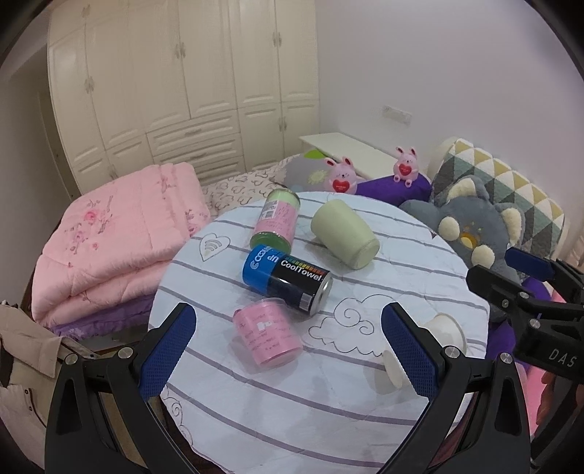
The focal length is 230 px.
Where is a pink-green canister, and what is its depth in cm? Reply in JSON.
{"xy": [276, 222], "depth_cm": 34.5}
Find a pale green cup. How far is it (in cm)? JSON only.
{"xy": [345, 233], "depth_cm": 33.0}
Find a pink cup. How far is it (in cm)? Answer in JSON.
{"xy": [268, 335], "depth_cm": 21.8}
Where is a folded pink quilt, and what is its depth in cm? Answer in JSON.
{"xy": [112, 237], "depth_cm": 68.5}
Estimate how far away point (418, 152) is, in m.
1.11
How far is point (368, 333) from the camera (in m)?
0.26
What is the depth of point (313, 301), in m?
0.26
